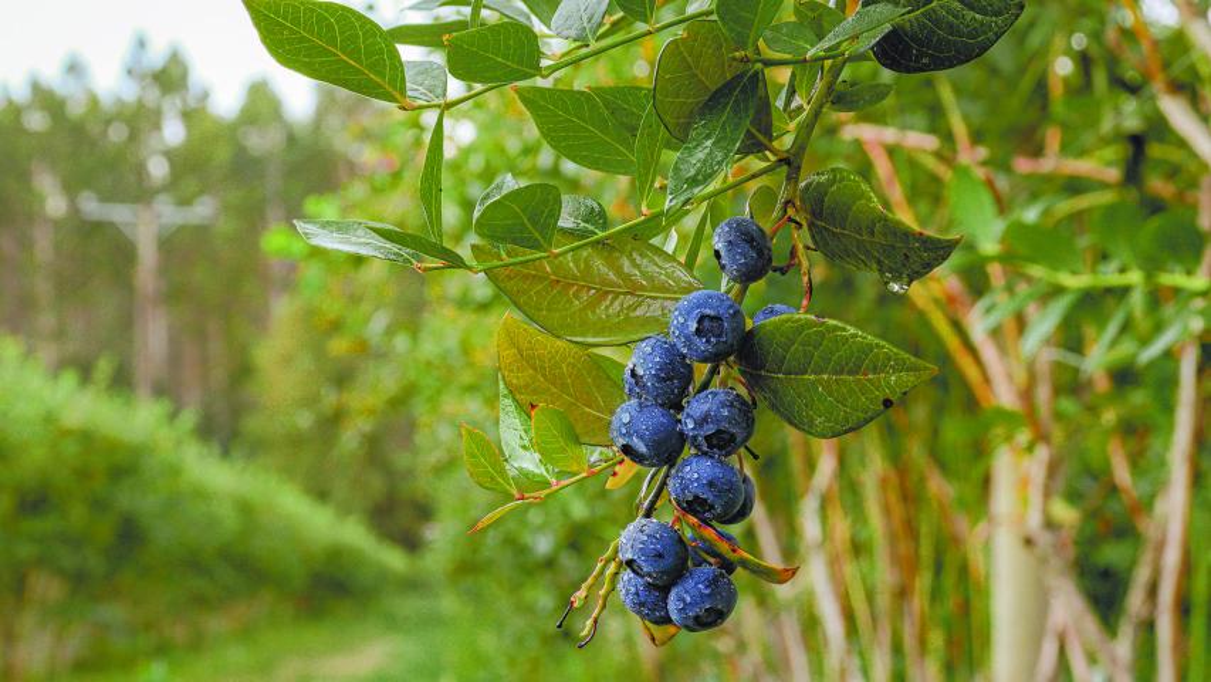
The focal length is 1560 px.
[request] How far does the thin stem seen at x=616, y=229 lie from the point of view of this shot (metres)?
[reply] About 0.329 m from the camera.
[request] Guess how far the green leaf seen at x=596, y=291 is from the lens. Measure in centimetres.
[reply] The camera is 34.5 cm from the green leaf seen at x=596, y=291.
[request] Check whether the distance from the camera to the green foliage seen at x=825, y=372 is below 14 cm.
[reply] Nope
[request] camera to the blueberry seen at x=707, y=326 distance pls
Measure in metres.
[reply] About 0.315 m.
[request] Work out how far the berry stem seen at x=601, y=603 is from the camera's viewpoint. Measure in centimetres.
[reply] 31.2 cm or so.
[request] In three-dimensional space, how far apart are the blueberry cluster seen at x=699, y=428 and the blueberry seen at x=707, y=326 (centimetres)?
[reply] About 2.1 cm.
